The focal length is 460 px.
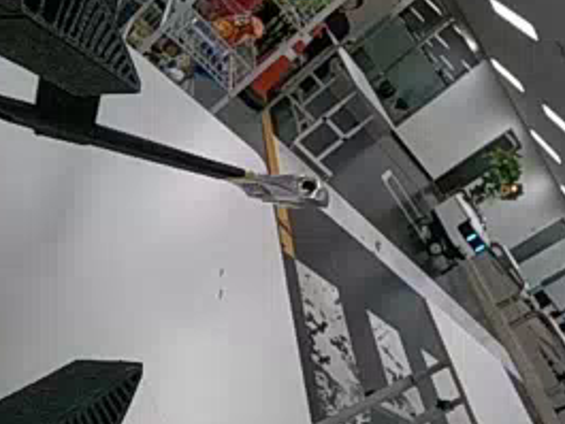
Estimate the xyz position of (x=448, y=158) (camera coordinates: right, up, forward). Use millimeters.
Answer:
(2887, 923, 7881)

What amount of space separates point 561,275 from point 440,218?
4.050 meters

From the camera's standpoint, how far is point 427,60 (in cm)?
760.6

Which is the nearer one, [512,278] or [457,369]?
[457,369]

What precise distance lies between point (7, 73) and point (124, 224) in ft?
0.665

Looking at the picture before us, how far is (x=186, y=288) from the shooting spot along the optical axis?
522 millimetres

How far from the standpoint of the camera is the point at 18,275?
1.231ft

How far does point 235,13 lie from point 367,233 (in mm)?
2800

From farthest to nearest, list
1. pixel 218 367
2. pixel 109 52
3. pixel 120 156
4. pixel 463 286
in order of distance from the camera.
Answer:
pixel 463 286, pixel 120 156, pixel 218 367, pixel 109 52

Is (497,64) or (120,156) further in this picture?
(497,64)

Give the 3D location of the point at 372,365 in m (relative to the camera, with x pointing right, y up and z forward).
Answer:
(0.504, -0.863, 2.548)

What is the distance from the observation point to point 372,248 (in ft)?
12.813

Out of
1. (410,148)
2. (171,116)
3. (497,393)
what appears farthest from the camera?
(410,148)

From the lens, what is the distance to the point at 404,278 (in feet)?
13.527

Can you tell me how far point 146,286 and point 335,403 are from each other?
1.780 meters

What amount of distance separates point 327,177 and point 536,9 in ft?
11.389

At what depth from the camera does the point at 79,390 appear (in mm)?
151

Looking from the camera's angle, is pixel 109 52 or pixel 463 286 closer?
pixel 109 52

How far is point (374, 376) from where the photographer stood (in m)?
2.491

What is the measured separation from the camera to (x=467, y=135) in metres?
7.760

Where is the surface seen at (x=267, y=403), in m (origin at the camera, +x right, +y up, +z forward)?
(-0.016, -0.212, 0.507)

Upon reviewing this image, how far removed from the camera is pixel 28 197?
431mm

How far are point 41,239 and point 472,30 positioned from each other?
831.3 cm
